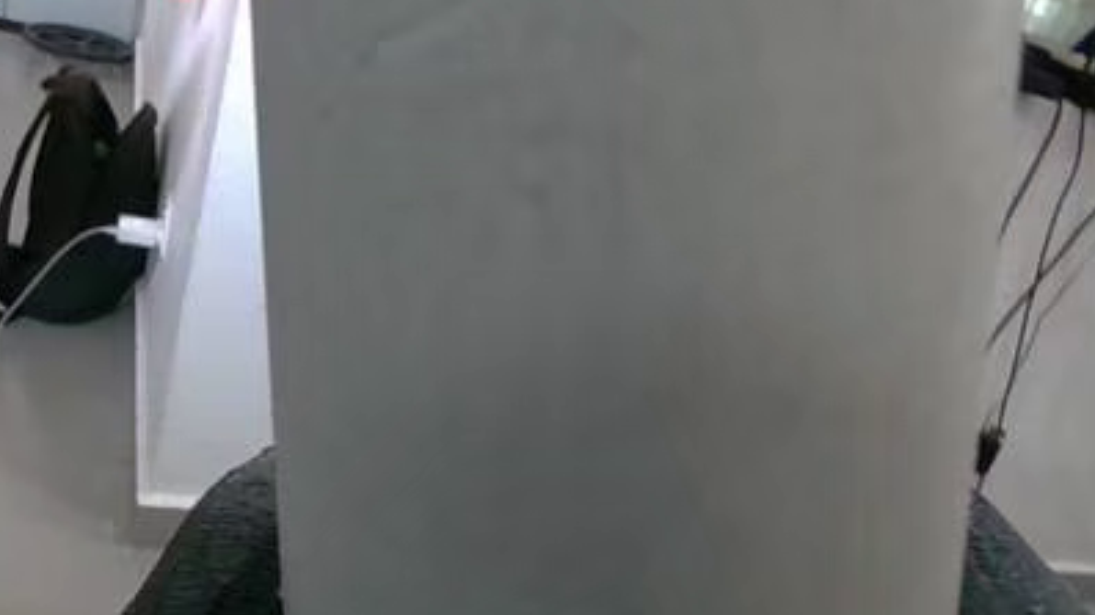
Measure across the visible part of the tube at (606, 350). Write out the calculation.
Real span ≈ 3.6 cm
Edge pixels: (271, 350), (977, 350)
Span in the image = 977 - 271 = 706 px
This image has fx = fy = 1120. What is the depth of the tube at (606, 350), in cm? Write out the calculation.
Depth = focal length · real span / span in the image = 1120 · 3.6 / 706 = 5.7 cm
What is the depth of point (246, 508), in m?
0.076
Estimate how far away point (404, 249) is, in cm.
5.4
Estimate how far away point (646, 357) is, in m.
0.053
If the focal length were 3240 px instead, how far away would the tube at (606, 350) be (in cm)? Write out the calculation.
Depth = focal length · real span / span in the image = 3240 · 3.6 / 706 = 16.5 cm
